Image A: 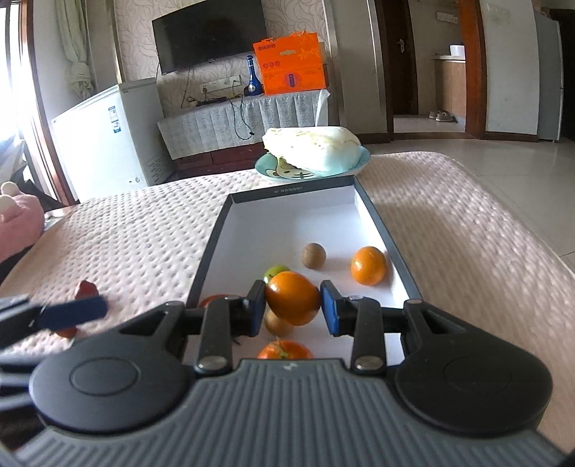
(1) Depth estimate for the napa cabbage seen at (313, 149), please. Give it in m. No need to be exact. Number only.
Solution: 0.42
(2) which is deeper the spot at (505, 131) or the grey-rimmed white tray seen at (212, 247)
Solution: spot at (505, 131)
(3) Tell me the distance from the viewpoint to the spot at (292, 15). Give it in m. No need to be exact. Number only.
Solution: 1.60
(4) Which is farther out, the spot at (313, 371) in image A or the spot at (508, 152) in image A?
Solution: spot at (508, 152) in image A
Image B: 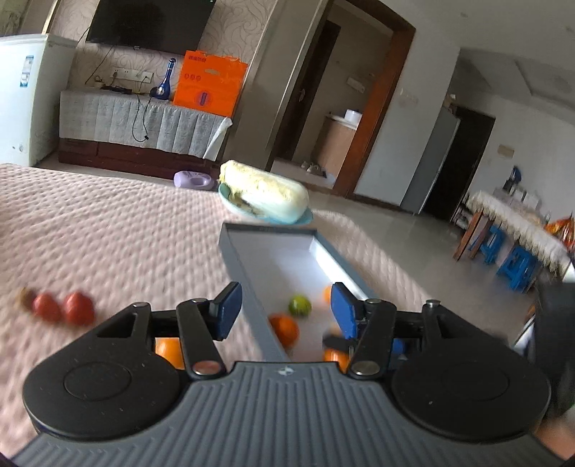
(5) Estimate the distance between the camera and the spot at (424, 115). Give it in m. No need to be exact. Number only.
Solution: 2.61
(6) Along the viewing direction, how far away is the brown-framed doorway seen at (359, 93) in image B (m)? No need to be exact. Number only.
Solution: 3.49
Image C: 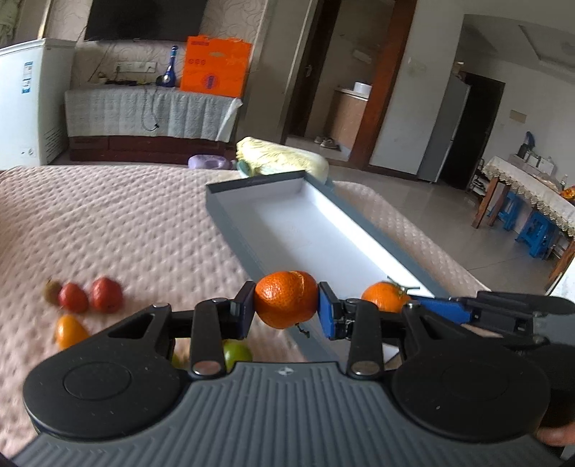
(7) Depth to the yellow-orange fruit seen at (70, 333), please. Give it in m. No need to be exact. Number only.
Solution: 0.15
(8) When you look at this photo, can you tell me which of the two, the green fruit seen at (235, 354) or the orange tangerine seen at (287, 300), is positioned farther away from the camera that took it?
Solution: green fruit
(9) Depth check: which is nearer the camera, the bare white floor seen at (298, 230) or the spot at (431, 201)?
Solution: bare white floor seen at (298, 230)
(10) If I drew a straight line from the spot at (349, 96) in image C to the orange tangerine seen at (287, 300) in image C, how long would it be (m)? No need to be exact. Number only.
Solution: 3.51
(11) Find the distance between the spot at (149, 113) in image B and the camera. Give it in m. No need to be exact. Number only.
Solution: 1.43
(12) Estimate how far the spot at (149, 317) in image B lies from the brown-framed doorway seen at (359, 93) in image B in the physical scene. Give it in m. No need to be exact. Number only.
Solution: 4.08
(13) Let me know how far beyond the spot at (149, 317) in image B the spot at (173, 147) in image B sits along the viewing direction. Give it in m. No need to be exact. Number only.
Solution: 1.53
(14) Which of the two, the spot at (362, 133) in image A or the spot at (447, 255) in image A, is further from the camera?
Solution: spot at (362, 133) in image A
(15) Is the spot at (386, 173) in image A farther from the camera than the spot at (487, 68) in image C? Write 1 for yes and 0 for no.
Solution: 0
